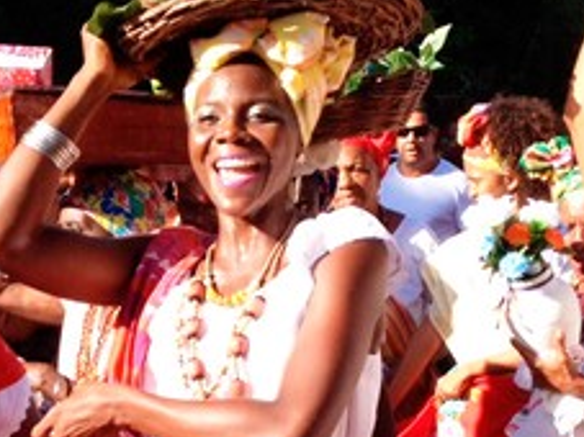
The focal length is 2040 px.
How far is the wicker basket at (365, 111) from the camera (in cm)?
434.4
